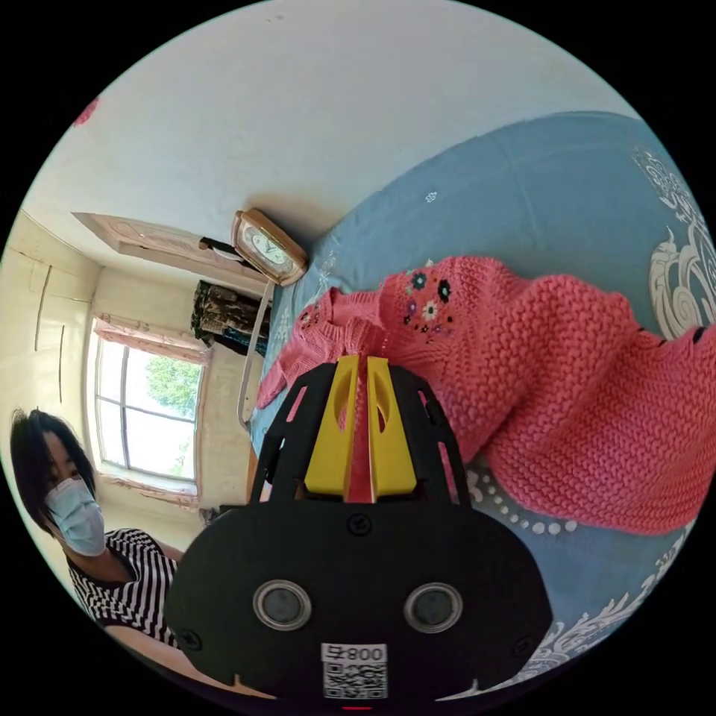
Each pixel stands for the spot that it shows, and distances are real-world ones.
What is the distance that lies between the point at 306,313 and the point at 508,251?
516mm

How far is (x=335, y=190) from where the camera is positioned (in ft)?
1.587

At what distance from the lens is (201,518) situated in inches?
97.46

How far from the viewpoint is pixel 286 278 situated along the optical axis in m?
0.970

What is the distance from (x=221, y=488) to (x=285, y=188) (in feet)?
14.333

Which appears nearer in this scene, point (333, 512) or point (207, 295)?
point (333, 512)

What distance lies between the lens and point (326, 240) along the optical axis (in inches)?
27.22

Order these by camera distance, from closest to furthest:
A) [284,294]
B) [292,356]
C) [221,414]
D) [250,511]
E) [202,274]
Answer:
[250,511] < [292,356] < [284,294] < [202,274] < [221,414]

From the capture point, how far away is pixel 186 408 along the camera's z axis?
259.9 cm

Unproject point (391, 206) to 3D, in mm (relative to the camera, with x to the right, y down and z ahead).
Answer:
(69, -361, 395)

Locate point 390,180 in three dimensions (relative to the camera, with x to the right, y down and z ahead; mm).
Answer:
(74, -465, 404)

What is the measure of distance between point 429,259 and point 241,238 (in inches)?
35.84

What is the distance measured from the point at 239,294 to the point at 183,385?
71.31 inches

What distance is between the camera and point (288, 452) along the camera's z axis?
67mm

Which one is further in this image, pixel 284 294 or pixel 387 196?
pixel 284 294

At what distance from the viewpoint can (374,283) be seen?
0.393 m

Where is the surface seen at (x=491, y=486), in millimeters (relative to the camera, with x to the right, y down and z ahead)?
(132, 123, 164)

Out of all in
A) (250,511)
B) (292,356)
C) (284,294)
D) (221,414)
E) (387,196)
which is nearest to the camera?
(250,511)

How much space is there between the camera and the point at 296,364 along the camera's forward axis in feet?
1.943

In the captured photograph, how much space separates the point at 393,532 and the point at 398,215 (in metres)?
0.482

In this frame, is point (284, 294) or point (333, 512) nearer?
point (333, 512)

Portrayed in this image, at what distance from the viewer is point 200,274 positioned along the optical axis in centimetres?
162.9

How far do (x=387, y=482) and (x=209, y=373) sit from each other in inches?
137.42
